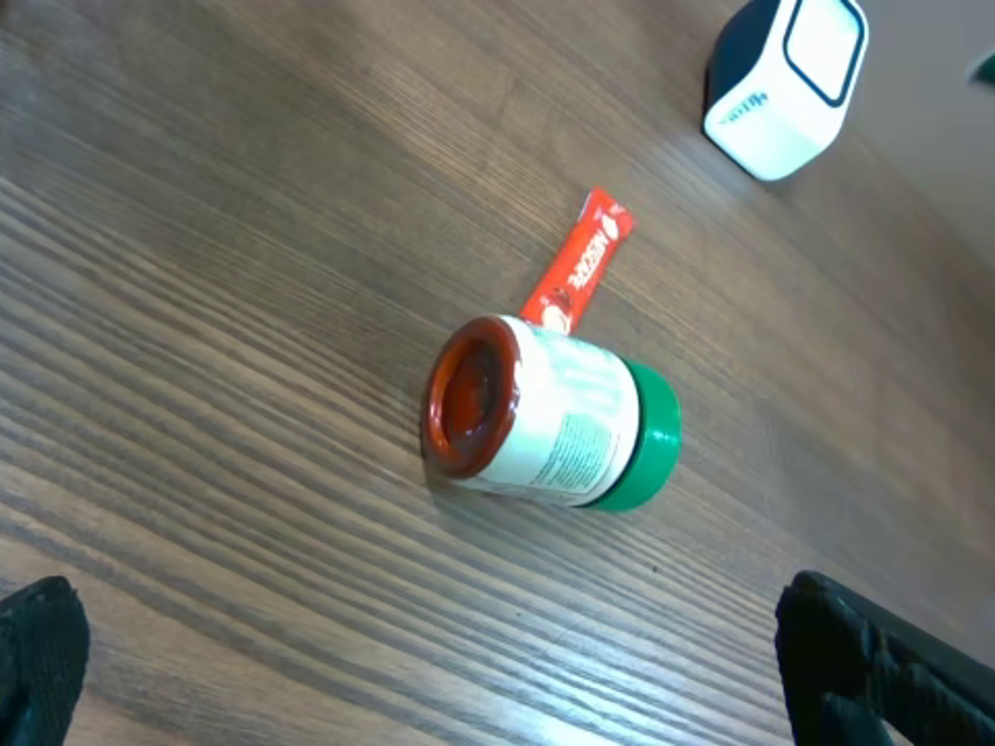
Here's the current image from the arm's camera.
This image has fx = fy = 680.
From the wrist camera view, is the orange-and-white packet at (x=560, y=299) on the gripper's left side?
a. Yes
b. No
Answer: b
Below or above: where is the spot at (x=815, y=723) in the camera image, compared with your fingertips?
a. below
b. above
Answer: a
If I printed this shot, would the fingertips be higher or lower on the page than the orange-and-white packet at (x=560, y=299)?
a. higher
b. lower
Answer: b
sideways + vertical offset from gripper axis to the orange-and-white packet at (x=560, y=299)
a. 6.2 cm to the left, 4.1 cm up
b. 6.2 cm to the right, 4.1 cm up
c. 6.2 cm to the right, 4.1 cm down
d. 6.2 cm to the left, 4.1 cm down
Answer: c
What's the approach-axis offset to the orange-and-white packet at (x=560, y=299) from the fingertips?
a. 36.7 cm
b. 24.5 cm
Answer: b
